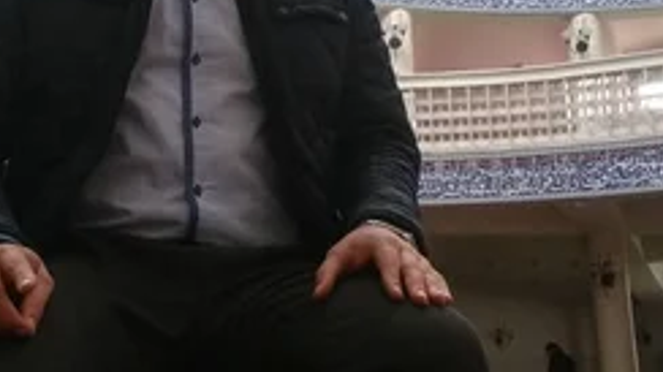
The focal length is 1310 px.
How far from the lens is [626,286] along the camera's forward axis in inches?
360

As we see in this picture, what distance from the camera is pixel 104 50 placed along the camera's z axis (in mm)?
1706

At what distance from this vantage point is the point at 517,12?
10884 mm

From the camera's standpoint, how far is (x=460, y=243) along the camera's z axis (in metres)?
10.4

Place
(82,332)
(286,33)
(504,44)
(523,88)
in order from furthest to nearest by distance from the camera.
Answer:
(504,44)
(523,88)
(286,33)
(82,332)

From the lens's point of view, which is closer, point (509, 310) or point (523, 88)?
point (523, 88)

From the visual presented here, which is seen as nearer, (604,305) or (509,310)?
(604,305)

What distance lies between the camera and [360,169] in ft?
6.07

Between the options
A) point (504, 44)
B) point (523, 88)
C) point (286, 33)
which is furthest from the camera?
point (504, 44)

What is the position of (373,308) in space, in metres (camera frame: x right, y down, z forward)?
(0.05, 0.14, 1.55)

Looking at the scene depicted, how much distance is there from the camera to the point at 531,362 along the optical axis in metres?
12.0

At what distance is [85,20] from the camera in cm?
171

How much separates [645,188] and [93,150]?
6.86 metres

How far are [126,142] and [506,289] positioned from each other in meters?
10.3

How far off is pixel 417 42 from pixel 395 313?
9613 mm

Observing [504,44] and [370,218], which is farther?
[504,44]

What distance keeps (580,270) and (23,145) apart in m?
9.57

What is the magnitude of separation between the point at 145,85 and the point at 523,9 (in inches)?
369

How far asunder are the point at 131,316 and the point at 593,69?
7.17 metres

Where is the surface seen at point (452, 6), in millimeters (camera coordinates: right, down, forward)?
(1002, -1490, 10910)

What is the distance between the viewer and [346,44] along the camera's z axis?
1.89 m

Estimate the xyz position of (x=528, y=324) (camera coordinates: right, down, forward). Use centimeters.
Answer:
(177, 124, 1211)

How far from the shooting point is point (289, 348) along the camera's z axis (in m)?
1.59
